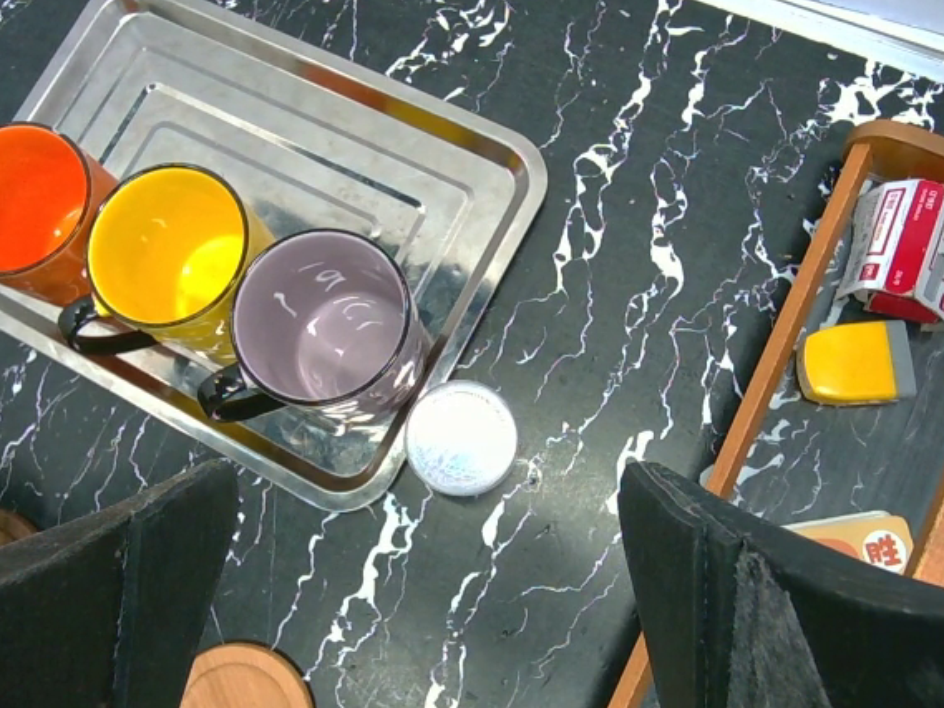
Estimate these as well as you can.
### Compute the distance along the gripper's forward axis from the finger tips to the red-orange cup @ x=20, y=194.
Roughly 25 cm

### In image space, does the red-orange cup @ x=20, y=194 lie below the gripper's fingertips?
No

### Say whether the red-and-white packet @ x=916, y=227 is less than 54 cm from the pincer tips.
Yes

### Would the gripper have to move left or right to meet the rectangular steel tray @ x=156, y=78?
Left

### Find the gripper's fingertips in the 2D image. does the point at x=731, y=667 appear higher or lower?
Lower

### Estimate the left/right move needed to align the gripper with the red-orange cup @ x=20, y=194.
25 cm left

